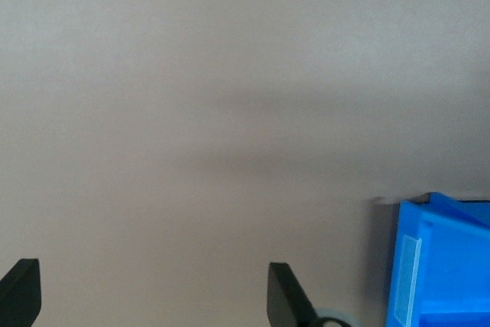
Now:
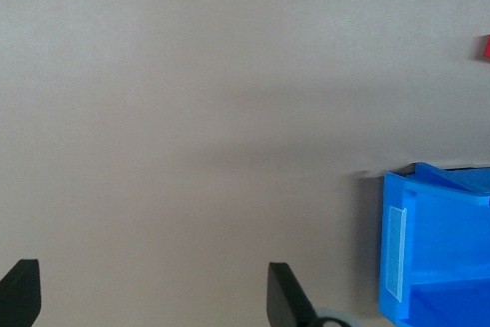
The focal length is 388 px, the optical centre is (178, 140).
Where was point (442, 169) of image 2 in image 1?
[457, 200]
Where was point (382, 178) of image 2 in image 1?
[397, 206]
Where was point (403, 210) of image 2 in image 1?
[418, 240]
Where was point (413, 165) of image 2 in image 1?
[428, 194]
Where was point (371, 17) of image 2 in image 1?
[398, 44]
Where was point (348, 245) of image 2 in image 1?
[358, 270]
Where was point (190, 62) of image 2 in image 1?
[214, 77]
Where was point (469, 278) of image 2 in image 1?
[477, 311]
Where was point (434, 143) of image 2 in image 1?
[451, 174]
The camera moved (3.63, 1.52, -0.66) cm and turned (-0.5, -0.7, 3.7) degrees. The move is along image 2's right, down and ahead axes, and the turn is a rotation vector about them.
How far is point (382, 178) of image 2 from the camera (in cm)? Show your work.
Same point in image 1: (397, 206)
Lens distortion: small
Without the rotation = (397, 206) rotated by (0.5, 0.7, -3.7) degrees = (407, 188)
Disparity in x = 407 - 382 = 25 px
Pixels from centre = 407 - 178 = 229 px
Depth = (focal length × move right - pixels from centre × move ahead) / disparity = (388 × 3.63 - 229 × (-0.66)) / 25 = (1408.44 - (-151.14)) / 25 = 1559.58 / 25 = 62.4 cm
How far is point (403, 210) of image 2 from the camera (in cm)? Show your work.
Same point in image 1: (418, 240)
Lens distortion: small
Without the rotation = (418, 240) rotated by (0.5, 0.7, -3.7) degrees = (430, 221)
Disparity in x = 430 - 403 = 27 px
Pixels from centre = 430 - 178 = 252 px
Depth = (focal length × move right - pixels from centre × move ahead) / disparity = (388 × 3.63 - 252 × (-0.66)) / 27 = (1408.44 - (-166.32)) / 27 = 1574.76 / 27 = 58.3 cm
